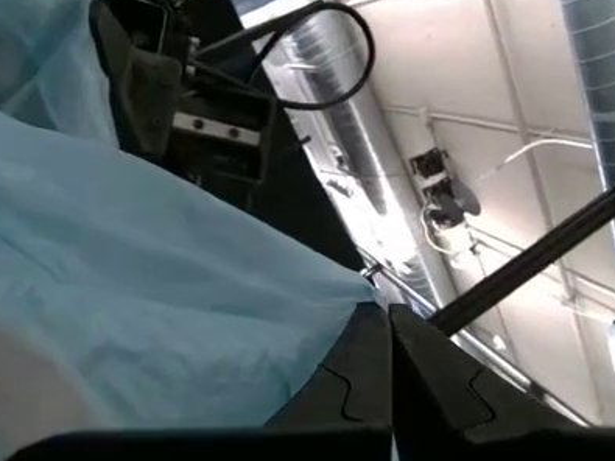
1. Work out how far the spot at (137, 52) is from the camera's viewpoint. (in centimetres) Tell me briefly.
In this image, the depth of the spot at (137, 52) is roughly 26.2 cm.
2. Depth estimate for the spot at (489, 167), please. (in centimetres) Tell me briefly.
Measured from the camera, the spot at (489, 167) is 363.2 cm away.
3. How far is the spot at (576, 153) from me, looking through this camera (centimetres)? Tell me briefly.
Relative to the camera, the spot at (576, 153) sits at a depth of 280.1 cm.
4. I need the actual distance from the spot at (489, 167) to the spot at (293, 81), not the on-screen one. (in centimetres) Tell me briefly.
The Euclidean distance from the spot at (489, 167) to the spot at (293, 81) measures 221.8 cm.
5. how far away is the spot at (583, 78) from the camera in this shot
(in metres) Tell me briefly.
From the viewpoint of this photo, the spot at (583, 78) is 1.920 m away.
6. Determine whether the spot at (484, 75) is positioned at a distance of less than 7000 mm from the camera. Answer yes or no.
yes
